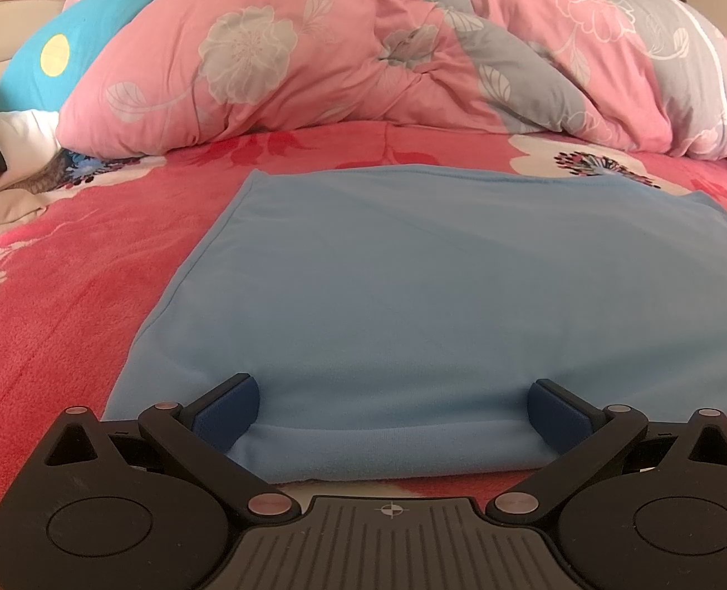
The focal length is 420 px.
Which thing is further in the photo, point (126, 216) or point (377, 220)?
point (126, 216)

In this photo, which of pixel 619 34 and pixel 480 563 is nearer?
pixel 480 563

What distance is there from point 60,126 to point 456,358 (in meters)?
0.456

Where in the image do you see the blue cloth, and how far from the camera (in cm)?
[463,282], 19.4 cm

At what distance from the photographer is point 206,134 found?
15.25 inches

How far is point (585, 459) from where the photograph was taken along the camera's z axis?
69 mm

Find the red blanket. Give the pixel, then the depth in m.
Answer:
(58,298), 0.182 m

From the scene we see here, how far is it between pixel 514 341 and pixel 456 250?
0.246ft

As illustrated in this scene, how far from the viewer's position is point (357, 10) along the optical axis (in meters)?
0.362

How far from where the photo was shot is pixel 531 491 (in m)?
0.063

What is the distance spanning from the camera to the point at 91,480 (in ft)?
0.193

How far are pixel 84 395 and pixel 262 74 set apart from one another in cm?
33.1

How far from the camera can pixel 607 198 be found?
296 mm

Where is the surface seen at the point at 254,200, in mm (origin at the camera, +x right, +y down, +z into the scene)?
(-76, -65, 278)

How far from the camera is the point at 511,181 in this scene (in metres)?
0.326

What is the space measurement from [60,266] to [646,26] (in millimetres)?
673

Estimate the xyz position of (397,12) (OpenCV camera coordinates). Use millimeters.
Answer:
(33, -319, 393)

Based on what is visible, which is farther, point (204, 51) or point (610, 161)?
point (610, 161)

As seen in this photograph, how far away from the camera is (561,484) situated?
0.063 m
